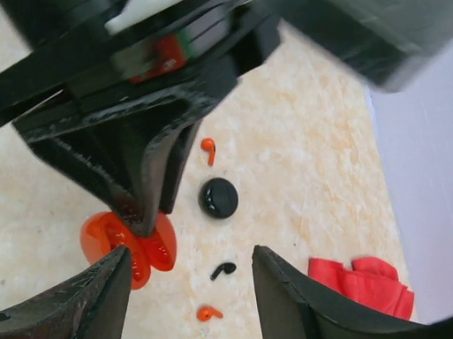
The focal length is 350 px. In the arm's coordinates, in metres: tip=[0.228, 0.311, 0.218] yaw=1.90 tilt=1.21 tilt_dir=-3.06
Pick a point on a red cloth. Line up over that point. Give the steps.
Red cloth: pixel (373, 284)
Spot straight below the gripper: (138, 266)
Gap right in the picture ≈ 0.399 m
Gap up in the picture ≈ 0.003 m
Picture right, in the arm's axes = (cos(yaw), sin(yaw)) = (cos(1.90), sin(1.90)) = (-0.323, 0.946)
Picture up, in the arm's axes = (-sin(yaw), cos(yaw)) = (-0.946, -0.323)
Move = gap right × picture right + gap up × picture up = 0.399 × (-0.323, 0.946) + 0.003 × (-0.946, -0.323) = (-0.132, 0.376) m
New position = tip + move = (0.228, 0.311) + (-0.132, 0.376) = (0.096, 0.687) m
Length of the move = √((-0.132)² + 0.376²) = 0.398 m
Lined up to begin with (within 0.02 m)? 0.398 ≥ 0.02, so no
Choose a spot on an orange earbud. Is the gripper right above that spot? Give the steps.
Orange earbud: pixel (206, 312)
Spot straight below the gripper: (138, 266)
Gap right in the picture ≈ 0.135 m
Gap up in the picture ≈ -0.031 m
Picture right, in the arm's axes = (cos(yaw), sin(yaw)) = (cos(1.90), sin(1.90)) = (-0.323, 0.946)
Picture up, in the arm's axes = (-sin(yaw), cos(yaw)) = (-0.946, -0.323)
Move = gap right × picture right + gap up × picture up = 0.135 × (-0.323, 0.946) + (-0.031) × (-0.946, -0.323) = (-0.014, 0.138) m
New position = tip + move = (0.228, 0.311) + (-0.014, 0.138) = (0.214, 0.449) m
Length of the move = √((-0.014)² + 0.138²) = 0.139 m
Lined up (within 0.02 m)? 0.139 ≥ 0.02, so no
